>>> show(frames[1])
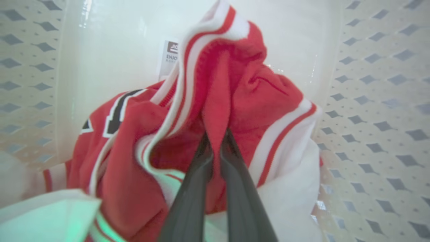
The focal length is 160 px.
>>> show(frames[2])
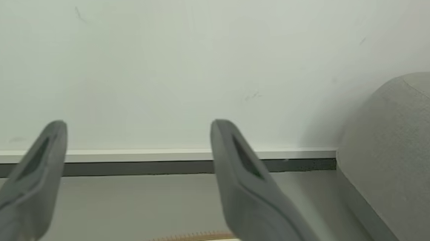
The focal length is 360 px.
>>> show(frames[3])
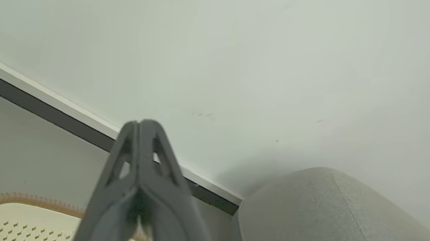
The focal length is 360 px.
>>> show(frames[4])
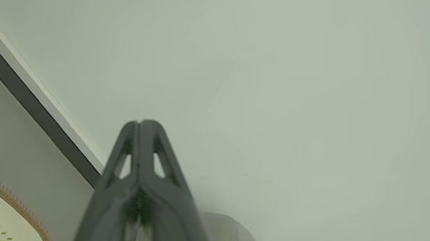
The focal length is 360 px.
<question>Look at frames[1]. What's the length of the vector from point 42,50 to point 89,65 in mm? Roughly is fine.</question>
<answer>25 mm</answer>
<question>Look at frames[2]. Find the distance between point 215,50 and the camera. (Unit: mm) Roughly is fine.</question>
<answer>696 mm</answer>
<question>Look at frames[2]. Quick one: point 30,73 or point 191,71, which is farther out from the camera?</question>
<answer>Point 191,71</answer>
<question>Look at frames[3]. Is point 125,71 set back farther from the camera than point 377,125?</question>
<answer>No</answer>
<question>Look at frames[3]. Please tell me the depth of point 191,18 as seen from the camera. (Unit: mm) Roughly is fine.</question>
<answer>616 mm</answer>
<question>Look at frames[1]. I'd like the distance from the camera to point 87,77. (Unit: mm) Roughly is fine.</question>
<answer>111 mm</answer>
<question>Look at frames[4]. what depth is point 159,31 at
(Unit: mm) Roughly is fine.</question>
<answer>587 mm</answer>
